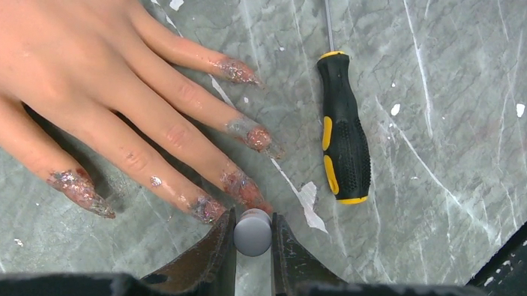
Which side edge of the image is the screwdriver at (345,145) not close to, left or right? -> left
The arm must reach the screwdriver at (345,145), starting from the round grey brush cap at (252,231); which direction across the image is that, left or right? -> right
